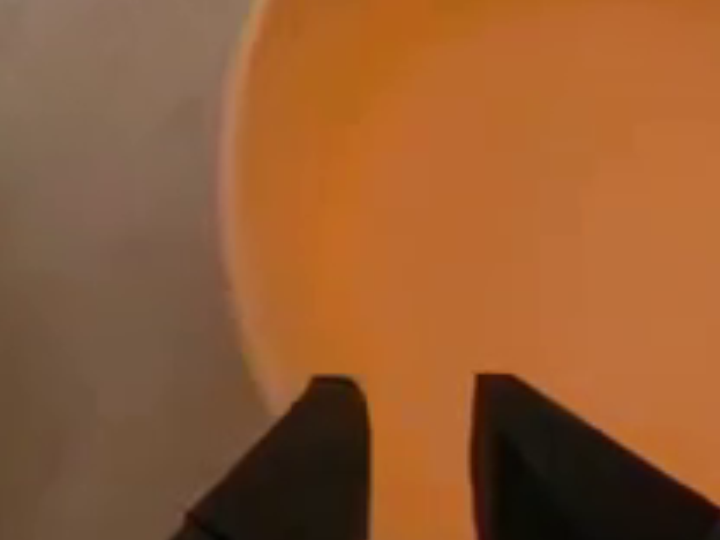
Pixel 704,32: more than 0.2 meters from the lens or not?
yes
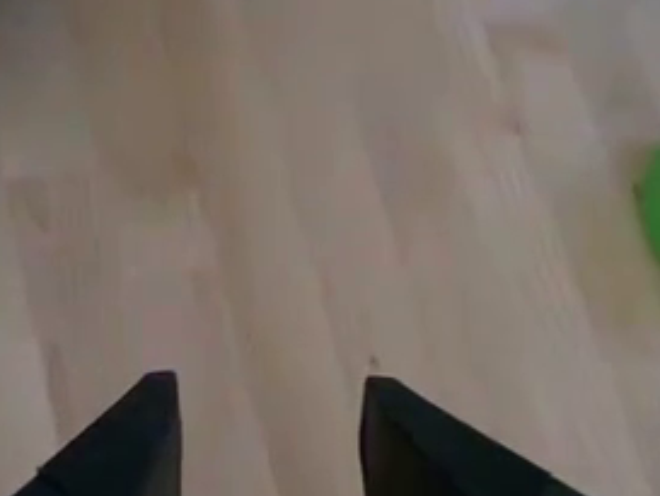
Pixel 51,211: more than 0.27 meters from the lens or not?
yes
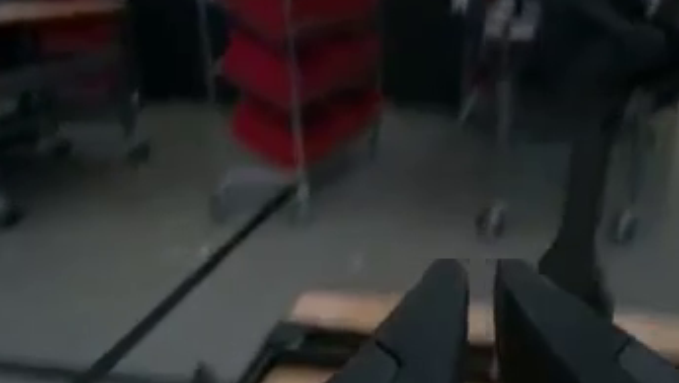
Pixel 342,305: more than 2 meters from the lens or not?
no
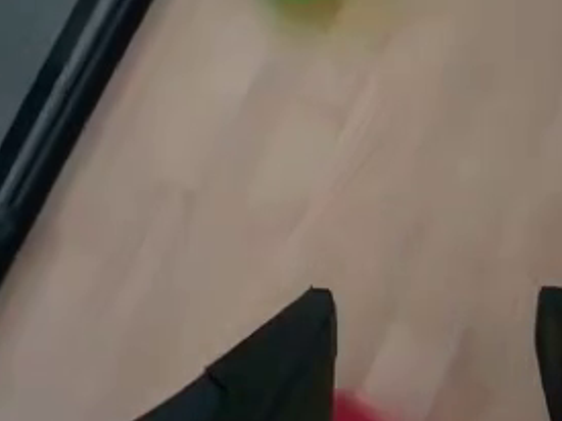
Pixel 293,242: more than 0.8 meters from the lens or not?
no
